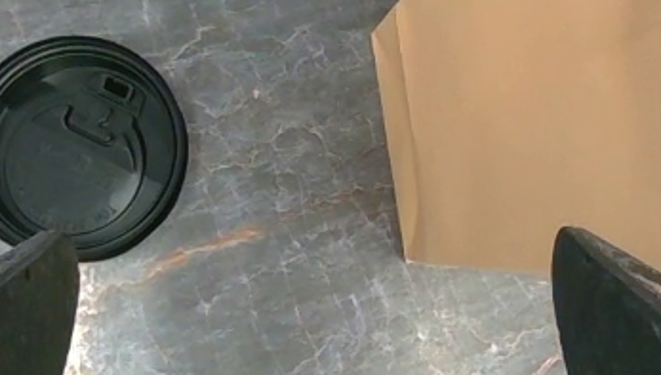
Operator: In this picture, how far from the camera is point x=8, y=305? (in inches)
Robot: 4.6 in
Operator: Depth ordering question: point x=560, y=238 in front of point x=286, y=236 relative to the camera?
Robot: Yes
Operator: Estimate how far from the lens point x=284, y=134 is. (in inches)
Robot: 15.1 in
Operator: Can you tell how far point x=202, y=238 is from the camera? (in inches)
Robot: 14.7 in
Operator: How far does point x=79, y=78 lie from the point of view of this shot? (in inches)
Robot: 13.6 in
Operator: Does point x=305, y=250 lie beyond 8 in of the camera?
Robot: Yes
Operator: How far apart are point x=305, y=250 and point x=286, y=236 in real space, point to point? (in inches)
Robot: 0.4 in
